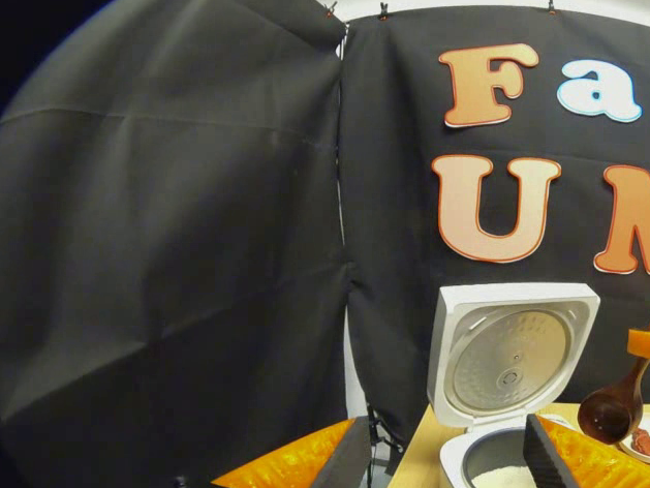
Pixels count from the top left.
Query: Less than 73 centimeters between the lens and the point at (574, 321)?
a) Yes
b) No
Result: a
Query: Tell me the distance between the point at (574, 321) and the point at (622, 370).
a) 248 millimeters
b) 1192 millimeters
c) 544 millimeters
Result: c
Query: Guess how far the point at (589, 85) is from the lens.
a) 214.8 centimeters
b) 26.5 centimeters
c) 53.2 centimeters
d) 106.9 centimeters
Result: c
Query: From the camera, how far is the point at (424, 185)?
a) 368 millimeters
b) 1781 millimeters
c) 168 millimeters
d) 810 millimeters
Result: d
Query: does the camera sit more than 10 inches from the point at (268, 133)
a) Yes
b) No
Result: a
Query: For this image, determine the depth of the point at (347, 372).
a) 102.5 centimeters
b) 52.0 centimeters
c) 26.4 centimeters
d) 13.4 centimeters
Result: a
